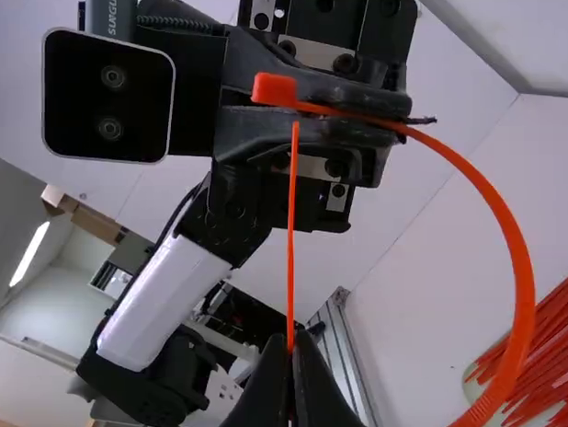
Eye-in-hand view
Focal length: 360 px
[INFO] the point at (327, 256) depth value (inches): 36.5
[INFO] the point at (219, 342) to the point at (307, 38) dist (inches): 50.2
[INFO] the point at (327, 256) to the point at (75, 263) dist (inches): 208.2
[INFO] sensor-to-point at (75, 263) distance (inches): 203.4
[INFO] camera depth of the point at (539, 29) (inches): 23.7
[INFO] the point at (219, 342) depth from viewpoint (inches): 50.3
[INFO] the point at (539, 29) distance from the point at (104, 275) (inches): 219.8
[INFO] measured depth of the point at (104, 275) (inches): 202.9
